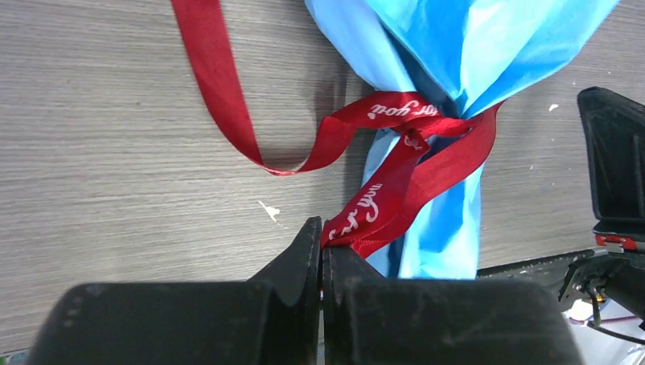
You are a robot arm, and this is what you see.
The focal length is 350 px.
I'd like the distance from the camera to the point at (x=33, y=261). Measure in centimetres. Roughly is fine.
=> 22 cm
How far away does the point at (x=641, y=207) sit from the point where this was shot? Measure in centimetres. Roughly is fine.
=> 20 cm
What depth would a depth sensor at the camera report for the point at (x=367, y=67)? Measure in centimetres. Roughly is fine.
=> 19 cm
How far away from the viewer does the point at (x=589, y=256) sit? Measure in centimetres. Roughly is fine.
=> 48 cm
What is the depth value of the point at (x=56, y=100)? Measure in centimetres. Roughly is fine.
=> 19 cm
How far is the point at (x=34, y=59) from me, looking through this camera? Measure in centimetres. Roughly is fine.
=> 18 cm
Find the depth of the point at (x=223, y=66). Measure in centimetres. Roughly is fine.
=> 21 cm
